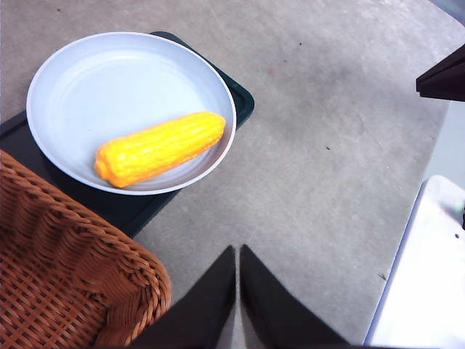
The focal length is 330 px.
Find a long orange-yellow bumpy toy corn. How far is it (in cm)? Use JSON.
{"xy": [129, 159], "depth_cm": 29.9}
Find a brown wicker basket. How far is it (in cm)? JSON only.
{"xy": [81, 286], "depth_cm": 27.0}
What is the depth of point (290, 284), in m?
0.33
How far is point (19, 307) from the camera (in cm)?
25.2
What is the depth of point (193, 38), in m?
0.46
